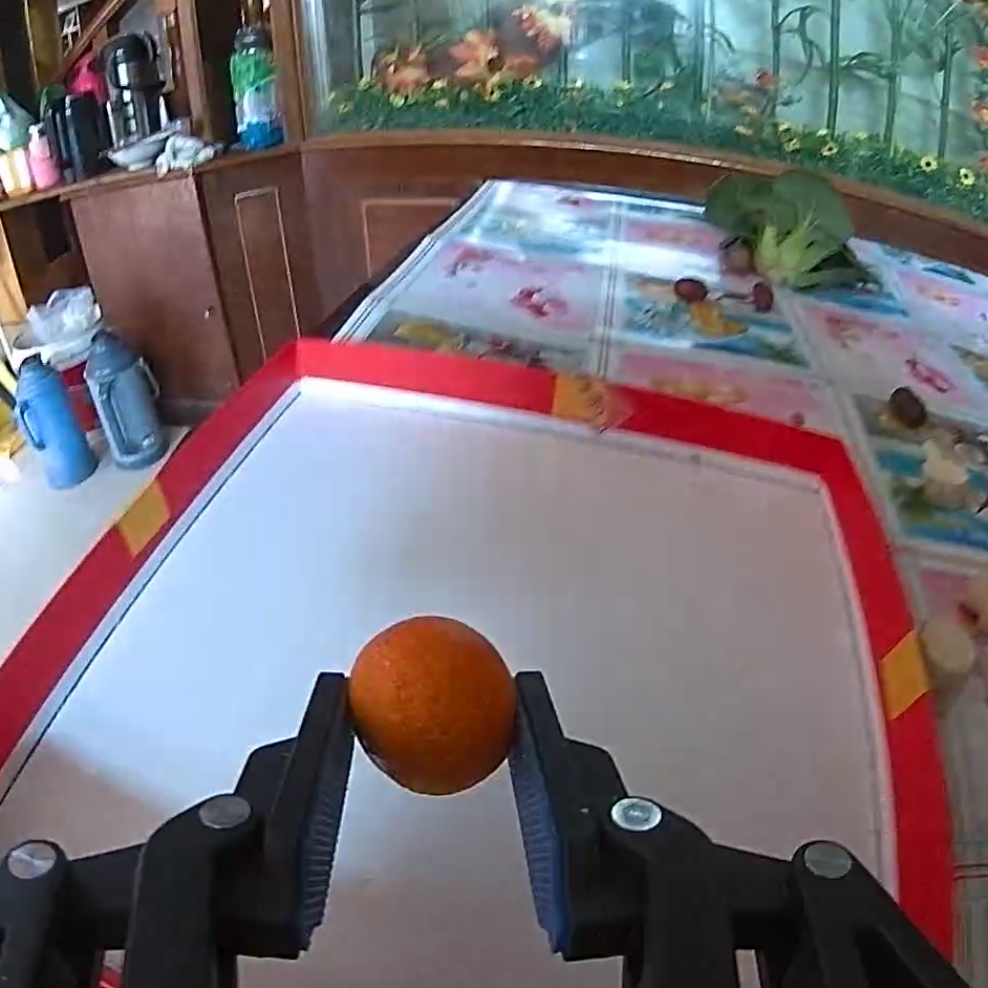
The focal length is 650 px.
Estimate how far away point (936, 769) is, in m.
0.127
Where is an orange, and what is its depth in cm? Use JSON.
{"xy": [429, 684], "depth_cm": 10.4}
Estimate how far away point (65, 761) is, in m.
0.164
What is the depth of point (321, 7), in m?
1.083
